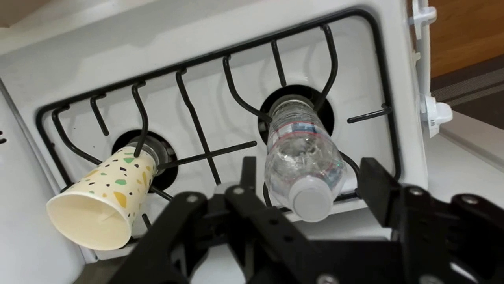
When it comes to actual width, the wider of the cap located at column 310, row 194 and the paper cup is the paper cup.
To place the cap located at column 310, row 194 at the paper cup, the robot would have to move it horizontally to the left in the image.
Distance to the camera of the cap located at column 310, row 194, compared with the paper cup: closer.
